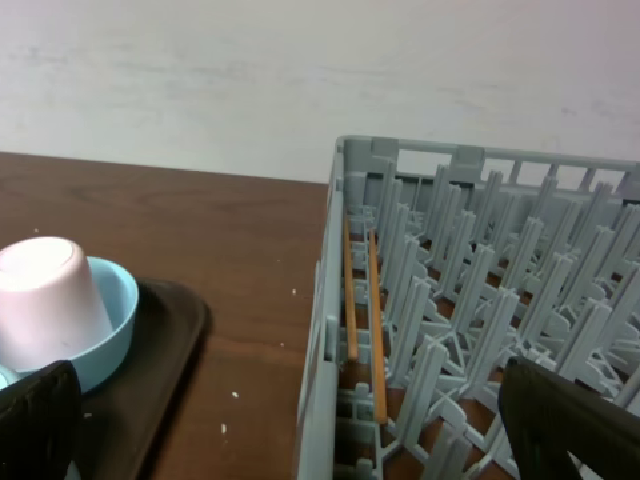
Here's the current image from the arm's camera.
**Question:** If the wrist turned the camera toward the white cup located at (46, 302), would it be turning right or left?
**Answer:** left

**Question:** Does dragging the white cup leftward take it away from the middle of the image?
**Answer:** yes

